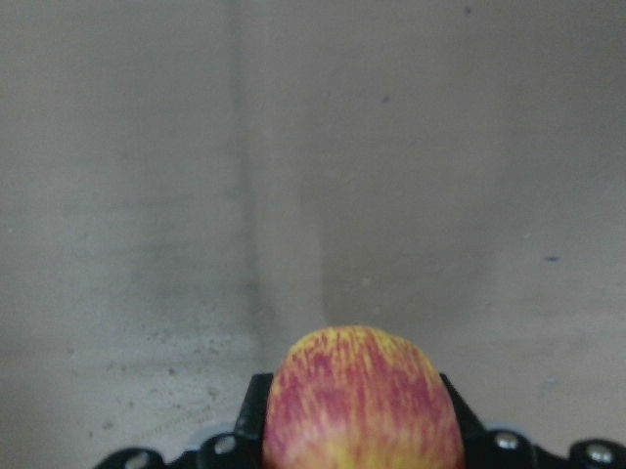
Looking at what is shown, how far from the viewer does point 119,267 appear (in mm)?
213

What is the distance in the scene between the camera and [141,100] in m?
0.203

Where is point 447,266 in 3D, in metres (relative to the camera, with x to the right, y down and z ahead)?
(0.060, 0.016, 0.212)

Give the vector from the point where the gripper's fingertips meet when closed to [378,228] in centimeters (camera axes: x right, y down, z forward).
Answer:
(1.7, -6.2, 5.1)

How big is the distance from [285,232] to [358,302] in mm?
48

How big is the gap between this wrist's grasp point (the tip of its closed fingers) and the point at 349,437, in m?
0.048

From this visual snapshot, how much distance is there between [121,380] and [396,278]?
5.61 inches

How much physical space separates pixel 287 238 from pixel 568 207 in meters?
0.131

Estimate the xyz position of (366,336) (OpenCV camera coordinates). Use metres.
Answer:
(0.015, 0.033, 0.140)

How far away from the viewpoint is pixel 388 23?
0.198 metres

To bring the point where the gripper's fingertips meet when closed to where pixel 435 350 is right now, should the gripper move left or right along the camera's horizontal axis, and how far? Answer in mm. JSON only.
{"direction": "right", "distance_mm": 45}

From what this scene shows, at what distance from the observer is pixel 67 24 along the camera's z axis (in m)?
0.199

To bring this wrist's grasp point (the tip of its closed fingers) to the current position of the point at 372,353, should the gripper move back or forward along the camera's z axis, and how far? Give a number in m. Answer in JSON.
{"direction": "back", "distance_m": 0.027}

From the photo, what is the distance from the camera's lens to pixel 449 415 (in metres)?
0.118

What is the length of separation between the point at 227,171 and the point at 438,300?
11.6 cm

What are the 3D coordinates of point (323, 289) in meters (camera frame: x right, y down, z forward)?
(0.002, 0.028, 0.214)

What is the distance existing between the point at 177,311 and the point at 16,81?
12.7 cm

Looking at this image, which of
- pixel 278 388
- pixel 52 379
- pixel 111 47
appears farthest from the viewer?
pixel 52 379

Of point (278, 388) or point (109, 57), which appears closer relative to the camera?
point (278, 388)

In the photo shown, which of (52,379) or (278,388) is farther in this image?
(52,379)

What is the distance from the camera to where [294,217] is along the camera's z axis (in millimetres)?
210

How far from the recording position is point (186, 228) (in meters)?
0.210

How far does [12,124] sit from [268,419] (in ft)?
0.595

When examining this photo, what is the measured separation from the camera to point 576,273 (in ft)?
0.699

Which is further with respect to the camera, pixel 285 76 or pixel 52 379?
pixel 52 379

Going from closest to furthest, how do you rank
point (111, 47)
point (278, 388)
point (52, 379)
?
point (278, 388)
point (111, 47)
point (52, 379)

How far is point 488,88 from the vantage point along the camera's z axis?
0.202 meters
